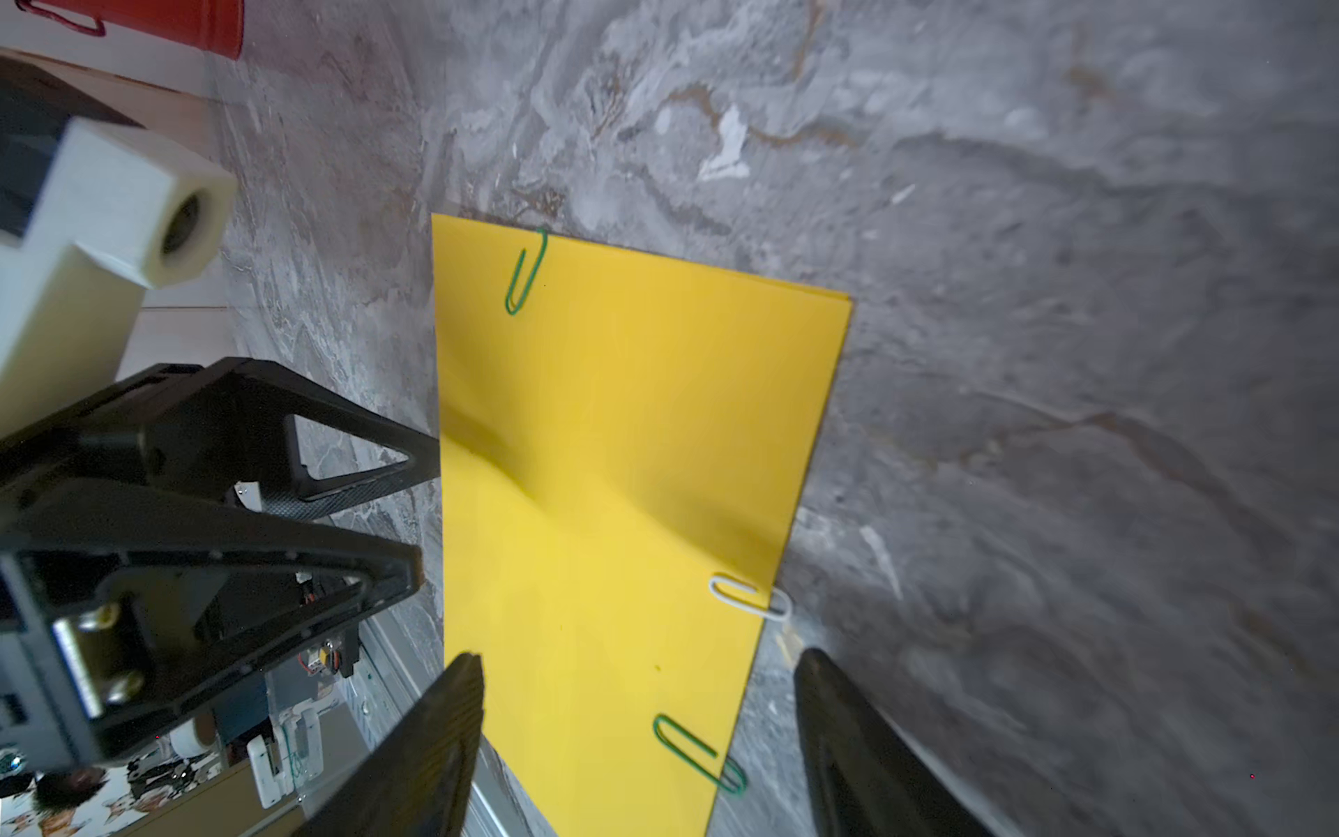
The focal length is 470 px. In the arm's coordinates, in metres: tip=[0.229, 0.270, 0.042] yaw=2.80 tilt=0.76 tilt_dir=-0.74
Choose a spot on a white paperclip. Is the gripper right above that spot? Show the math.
White paperclip: at (749, 596)
Going straight down, the gripper lands at: (726, 610)
Gap right in the image: about 0.006 m
Gap up in the image: about 0.005 m
Image right, in the arm's axes = (cos(yaw), sin(yaw)) = (cos(2.80), sin(2.80)) = (-0.942, 0.335)
Image up, in the arm's axes = (-sin(yaw), cos(yaw)) = (-0.335, -0.942)
Move = gap right * image right + gap up * image up = 0.006 * (-0.942, 0.335) + 0.005 * (-0.335, -0.942) = (-0.007, -0.003) m
Target = tip + move = (0.229, 0.270) + (-0.007, -0.003) = (0.222, 0.267) m
Distance to move = sqrt((-0.007)^2 + (-0.003)^2) = 0.008 m
Lined up (within 0.02 m)? 0.008 < 0.02, so yes
